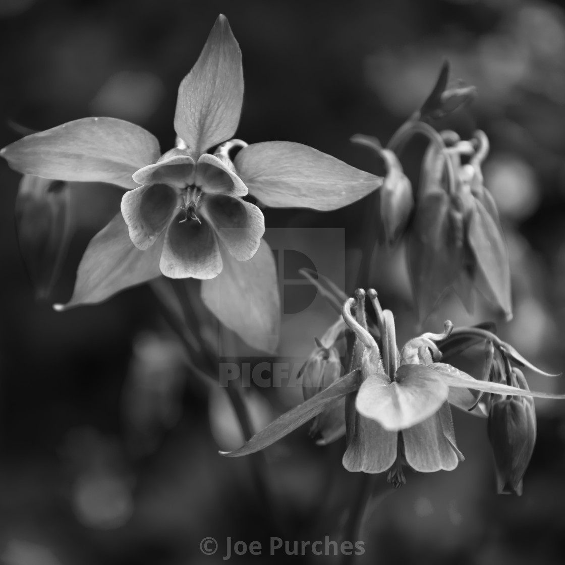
Query: How far into the scene is the nodding flower head at pixel <397, 401>, counting from the camera (m)?
Result: 0.166 meters from the camera.
Query: What's the depth to the out-of-focus flower at pixel <457, 231> (m)?
Result: Close to 0.209 meters.
Query: Estimate the distance between the camera and point <58, 237>. [m]
Result: I'd say 0.219 meters.
Query: Estimate the real-world distance between the flower petal at pixel <300, 176> and the nodding flower head at pixel <397, 401>. [m]
Result: That's roughly 0.052 meters.
Query: Depth to the flower petal at pixel <300, 176>, please. [m]
Result: I'd estimate 0.196 meters.
Query: What depth does the camera see the inner petal cup at pixel <148, 212> at (m)?
Result: Estimated at 0.206 meters.
